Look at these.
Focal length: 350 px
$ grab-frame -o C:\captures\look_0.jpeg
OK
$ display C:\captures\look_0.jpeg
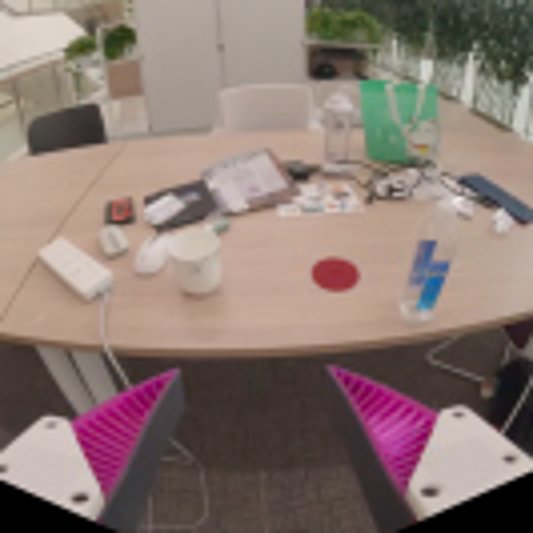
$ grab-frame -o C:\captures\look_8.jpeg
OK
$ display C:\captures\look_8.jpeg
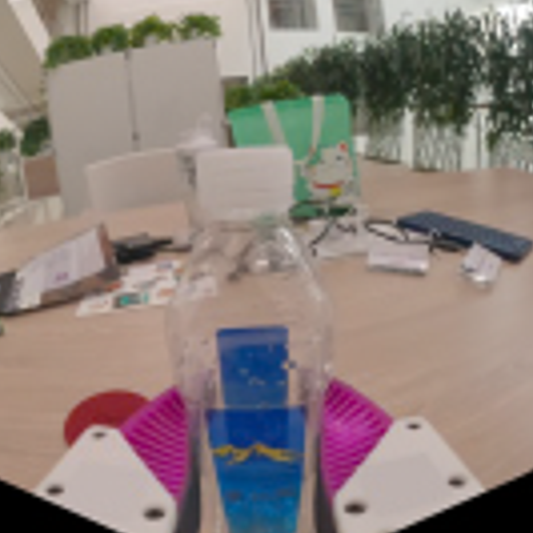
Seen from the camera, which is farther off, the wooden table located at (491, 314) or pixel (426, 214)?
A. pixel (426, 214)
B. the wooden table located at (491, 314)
A
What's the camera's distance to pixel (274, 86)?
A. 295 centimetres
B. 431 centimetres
A
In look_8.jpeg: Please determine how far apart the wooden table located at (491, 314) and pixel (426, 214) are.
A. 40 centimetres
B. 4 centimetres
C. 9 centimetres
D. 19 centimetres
A
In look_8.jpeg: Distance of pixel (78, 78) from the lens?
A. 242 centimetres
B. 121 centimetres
A
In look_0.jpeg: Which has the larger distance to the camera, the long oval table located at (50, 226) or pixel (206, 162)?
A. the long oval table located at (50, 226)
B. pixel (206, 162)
B
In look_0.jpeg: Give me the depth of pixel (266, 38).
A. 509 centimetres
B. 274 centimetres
B
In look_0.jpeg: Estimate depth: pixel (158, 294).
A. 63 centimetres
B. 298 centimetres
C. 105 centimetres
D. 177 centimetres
A
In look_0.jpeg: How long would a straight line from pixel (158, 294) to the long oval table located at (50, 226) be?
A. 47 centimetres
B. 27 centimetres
A
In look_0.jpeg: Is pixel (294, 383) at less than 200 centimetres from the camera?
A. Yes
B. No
A
